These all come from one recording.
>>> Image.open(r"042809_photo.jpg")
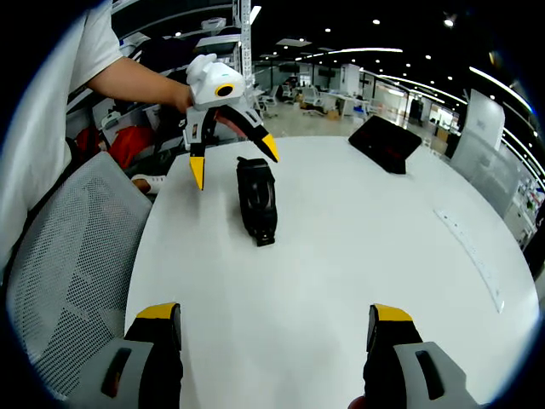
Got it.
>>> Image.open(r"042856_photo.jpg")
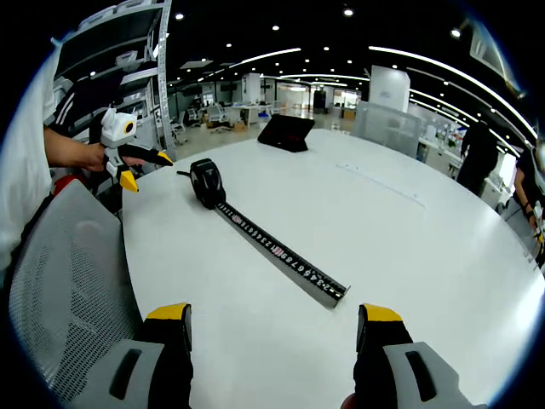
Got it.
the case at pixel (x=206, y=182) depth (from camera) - 30.1cm.
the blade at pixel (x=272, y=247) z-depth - 23.8cm.
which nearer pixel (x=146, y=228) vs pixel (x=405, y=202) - Pixel (x=146, y=228).
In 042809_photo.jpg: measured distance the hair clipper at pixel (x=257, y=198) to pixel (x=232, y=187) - 13.9cm.
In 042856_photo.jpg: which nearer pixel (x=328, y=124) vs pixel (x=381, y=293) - Pixel (x=381, y=293).
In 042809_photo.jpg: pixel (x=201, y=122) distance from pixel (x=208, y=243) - 18.0cm.
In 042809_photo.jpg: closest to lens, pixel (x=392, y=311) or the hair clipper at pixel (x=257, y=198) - Pixel (x=392, y=311).
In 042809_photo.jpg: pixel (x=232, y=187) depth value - 33.3cm.
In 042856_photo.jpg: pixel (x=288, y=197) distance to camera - 34.8cm.
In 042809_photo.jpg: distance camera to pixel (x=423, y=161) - 48.2cm.
